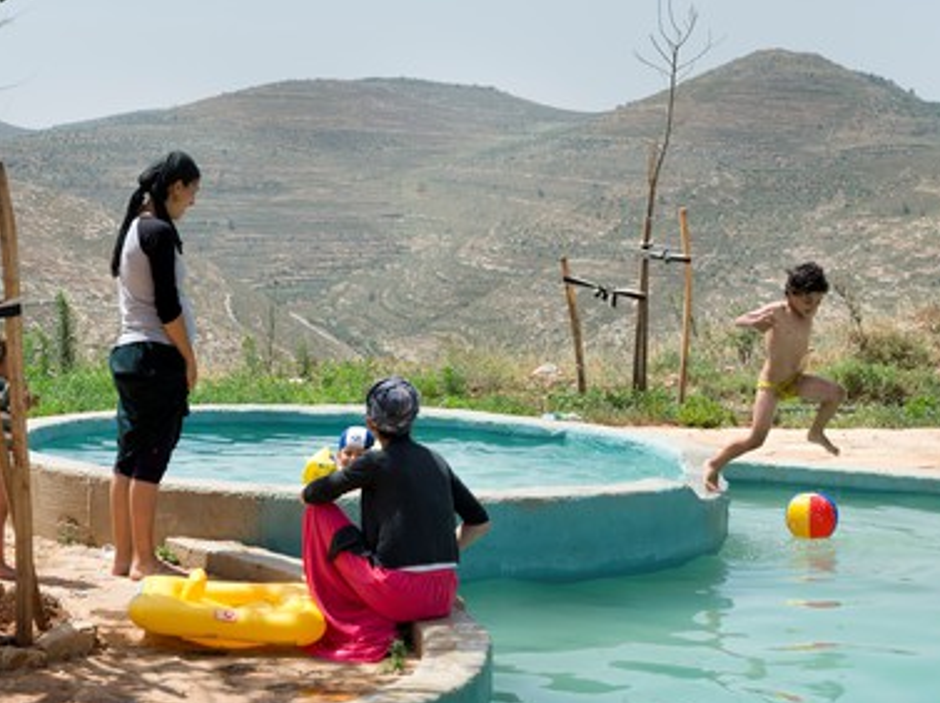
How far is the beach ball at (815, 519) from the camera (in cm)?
1007.8
